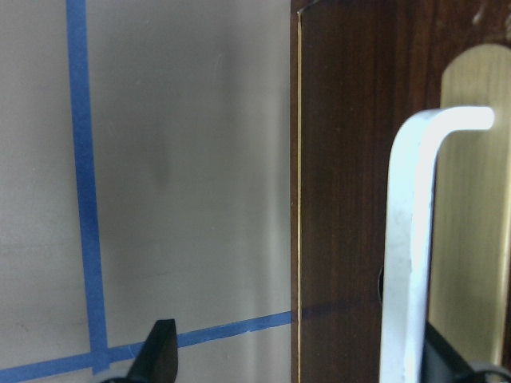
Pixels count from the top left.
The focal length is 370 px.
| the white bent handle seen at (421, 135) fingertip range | 3.8 inches |
